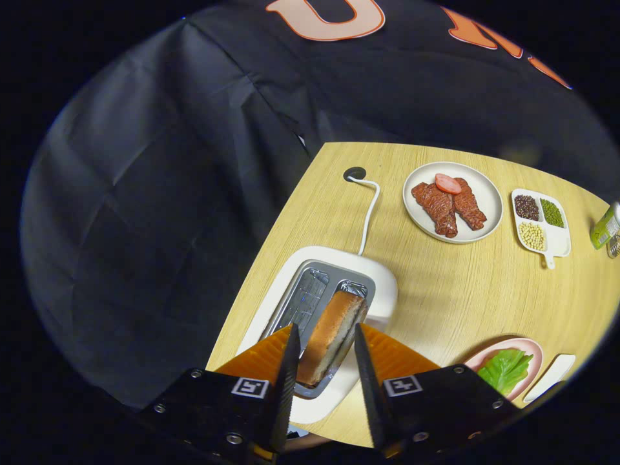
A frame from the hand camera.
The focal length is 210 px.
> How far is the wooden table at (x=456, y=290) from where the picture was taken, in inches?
10.9 in
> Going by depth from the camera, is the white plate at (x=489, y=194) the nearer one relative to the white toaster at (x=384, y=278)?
No
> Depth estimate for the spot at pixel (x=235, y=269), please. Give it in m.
0.847 m
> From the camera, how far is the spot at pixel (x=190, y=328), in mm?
649 mm
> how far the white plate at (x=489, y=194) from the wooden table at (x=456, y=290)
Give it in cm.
24.2 cm
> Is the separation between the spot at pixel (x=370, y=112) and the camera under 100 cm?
Yes
